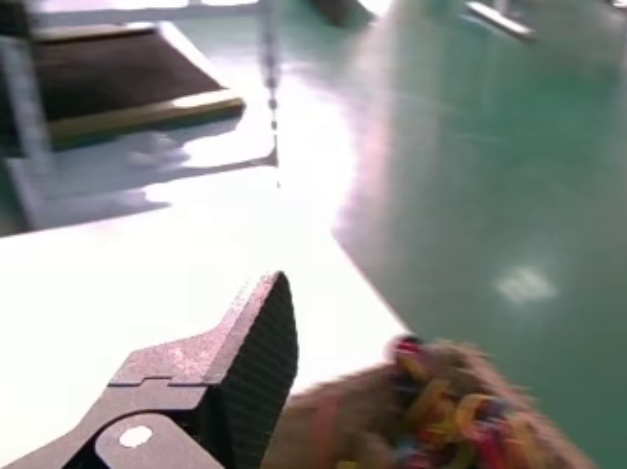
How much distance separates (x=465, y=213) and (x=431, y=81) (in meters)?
1.008

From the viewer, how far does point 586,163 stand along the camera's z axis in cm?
271.8

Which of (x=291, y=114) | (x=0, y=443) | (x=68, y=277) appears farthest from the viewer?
(x=291, y=114)

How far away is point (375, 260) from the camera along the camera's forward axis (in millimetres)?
2255

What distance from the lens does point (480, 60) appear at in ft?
11.436

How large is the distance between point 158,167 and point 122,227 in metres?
0.729

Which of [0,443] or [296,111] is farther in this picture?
[296,111]

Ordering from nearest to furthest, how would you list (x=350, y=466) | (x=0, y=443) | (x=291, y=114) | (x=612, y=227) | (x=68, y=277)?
(x=350, y=466) → (x=0, y=443) → (x=68, y=277) → (x=612, y=227) → (x=291, y=114)

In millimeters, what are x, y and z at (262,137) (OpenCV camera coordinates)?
(-106, -226, 1982)

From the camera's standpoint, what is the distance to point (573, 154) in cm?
277.1

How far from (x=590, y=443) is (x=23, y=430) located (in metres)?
1.203

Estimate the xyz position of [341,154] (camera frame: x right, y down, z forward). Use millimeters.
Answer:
(103, -267, 2778)

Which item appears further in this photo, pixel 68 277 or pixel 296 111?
pixel 296 111

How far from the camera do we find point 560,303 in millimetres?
2069

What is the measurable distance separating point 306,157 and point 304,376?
189.6 cm

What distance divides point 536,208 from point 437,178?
0.345 meters

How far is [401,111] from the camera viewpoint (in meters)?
3.072

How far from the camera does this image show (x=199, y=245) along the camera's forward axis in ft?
3.591

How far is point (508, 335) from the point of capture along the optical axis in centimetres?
197.3

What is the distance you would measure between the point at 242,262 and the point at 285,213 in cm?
12.1

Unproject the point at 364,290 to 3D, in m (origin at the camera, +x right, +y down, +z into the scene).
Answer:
(0.064, 0.069, 1.010)

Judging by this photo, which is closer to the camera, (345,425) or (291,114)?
(345,425)

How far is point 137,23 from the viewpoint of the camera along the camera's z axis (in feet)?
7.775
